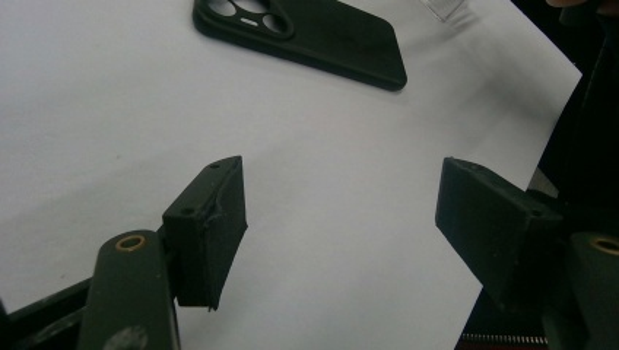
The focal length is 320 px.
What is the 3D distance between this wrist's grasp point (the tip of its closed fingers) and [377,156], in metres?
0.112

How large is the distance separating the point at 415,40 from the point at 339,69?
12.3cm

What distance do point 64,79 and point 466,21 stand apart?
1.323ft

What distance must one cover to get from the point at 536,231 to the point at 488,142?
24.3cm

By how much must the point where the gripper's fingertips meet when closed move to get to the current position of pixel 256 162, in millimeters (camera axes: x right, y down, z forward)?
(-39, -9, 63)

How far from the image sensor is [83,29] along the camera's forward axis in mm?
165

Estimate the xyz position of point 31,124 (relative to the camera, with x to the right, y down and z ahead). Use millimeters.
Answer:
(-120, -22, 135)

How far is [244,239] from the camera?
0.153 m

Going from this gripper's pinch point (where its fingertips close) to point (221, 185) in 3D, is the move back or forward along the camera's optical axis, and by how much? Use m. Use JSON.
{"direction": "back", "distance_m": 0.031}

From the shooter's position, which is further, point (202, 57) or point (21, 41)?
point (202, 57)

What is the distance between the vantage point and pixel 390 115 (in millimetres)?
241

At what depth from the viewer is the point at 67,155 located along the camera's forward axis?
0.136 meters

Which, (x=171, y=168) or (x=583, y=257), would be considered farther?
(x=171, y=168)

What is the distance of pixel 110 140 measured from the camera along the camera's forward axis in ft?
0.481

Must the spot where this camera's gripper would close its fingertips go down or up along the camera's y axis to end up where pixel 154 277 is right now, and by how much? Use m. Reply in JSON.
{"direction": "down", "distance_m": 0.016}

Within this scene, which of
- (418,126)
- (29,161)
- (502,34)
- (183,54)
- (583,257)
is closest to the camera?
(583,257)

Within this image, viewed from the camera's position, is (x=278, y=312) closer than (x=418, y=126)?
Yes

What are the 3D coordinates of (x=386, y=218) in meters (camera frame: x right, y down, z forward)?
(0.047, 0.027, 0.197)

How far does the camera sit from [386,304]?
0.561 feet

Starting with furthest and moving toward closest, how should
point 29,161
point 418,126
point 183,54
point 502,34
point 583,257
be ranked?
point 502,34 > point 418,126 > point 183,54 > point 29,161 > point 583,257

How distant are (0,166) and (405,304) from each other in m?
0.197

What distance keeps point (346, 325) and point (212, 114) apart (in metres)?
0.132

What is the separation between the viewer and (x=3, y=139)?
5.07 inches

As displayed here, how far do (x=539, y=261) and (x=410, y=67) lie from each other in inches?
9.51

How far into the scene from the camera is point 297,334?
0.145m

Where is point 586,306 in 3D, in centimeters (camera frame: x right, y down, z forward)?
(5.1, 2.4, 5.8)

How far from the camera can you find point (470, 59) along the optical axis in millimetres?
338
